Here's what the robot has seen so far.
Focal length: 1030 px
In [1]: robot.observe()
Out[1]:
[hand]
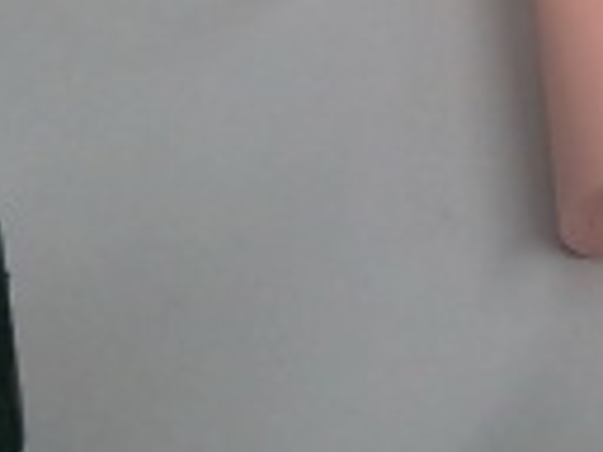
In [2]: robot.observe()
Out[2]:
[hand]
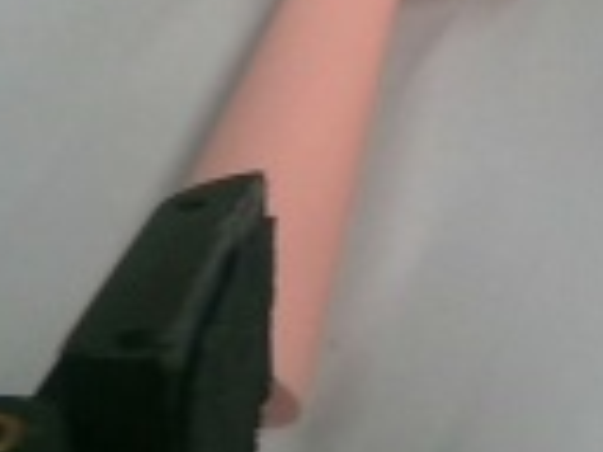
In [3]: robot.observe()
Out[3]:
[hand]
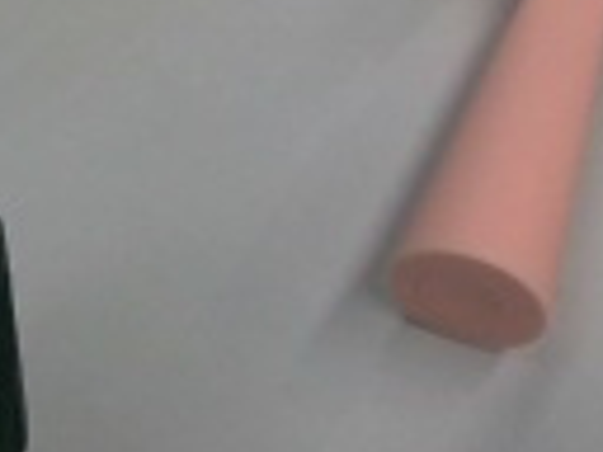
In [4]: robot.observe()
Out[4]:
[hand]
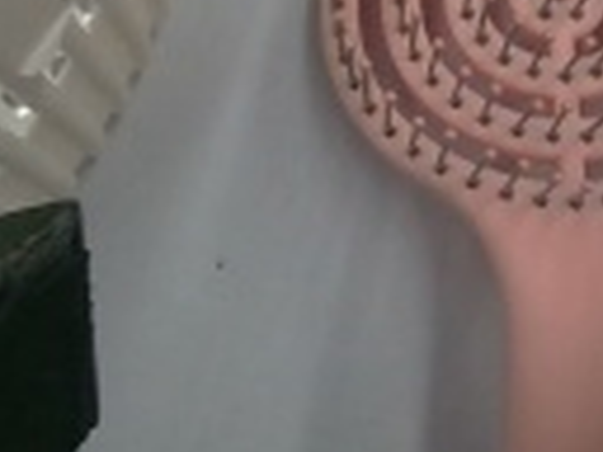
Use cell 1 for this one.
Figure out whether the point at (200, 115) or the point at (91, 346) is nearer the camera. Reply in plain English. The point at (91, 346) and the point at (200, 115) differ in depth, and the closer of them is the point at (91, 346).
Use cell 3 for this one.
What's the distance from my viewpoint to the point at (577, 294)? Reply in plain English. The distance from the camera to the point at (577, 294) comes out to 8.3 inches.
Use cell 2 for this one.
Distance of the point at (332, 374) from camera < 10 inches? Yes.
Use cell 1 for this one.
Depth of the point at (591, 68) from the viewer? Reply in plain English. Along the camera's viewing axis, the point at (591, 68) is 8.3 inches out.
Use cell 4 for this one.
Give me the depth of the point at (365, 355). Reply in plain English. Looking through the camera, the point at (365, 355) is about 6.4 inches away.
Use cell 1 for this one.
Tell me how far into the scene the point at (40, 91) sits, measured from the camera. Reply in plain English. The point at (40, 91) is at a depth of 9.2 inches.
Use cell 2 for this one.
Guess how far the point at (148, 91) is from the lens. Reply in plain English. The camera sees the point at (148, 91) at a depth of 8.2 inches.
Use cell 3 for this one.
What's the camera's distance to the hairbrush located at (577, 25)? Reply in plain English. In camera coordinates, the hairbrush located at (577, 25) has a depth of 8.8 inches.
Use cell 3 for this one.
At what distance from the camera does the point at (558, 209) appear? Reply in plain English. The distance from the camera to the point at (558, 209) comes out to 7.6 inches.
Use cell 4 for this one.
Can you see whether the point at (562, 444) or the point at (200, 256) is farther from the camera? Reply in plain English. Between the point at (562, 444) and the point at (200, 256), the one lying at greater depth is the point at (200, 256).
